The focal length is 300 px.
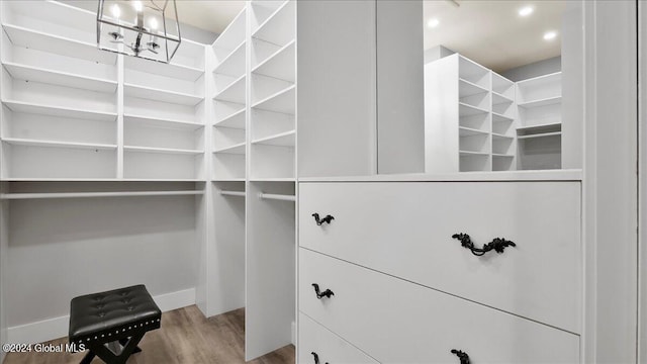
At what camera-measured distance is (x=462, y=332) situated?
0.82m

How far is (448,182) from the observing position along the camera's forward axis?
848mm

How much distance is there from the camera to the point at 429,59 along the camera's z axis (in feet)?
4.43

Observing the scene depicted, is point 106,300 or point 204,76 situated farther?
point 204,76

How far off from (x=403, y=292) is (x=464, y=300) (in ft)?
0.69

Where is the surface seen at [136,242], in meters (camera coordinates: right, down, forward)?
(-1.64, 0.53, 2.61)

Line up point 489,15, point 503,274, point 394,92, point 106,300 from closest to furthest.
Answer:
point 503,274 → point 489,15 → point 394,92 → point 106,300

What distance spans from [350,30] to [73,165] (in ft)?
7.51

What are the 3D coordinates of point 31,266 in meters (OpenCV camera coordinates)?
(-2.15, 0.62, 2.19)

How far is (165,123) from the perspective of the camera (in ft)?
8.41

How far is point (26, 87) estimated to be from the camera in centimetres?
212

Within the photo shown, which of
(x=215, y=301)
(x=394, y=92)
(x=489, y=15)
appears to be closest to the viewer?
(x=489, y=15)

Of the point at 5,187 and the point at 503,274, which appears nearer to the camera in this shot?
the point at 503,274

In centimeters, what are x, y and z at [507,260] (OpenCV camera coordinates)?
(45, 19, 73)

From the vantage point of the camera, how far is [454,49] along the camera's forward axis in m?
1.26

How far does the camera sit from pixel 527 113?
1.00 meters

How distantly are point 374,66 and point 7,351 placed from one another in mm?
3025

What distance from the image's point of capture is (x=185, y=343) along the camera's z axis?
2172mm

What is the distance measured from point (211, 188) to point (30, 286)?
144 cm

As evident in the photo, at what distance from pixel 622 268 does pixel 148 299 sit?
2241 mm

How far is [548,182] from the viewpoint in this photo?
659mm

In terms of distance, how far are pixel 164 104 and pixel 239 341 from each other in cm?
209

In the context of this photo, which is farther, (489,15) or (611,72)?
(489,15)
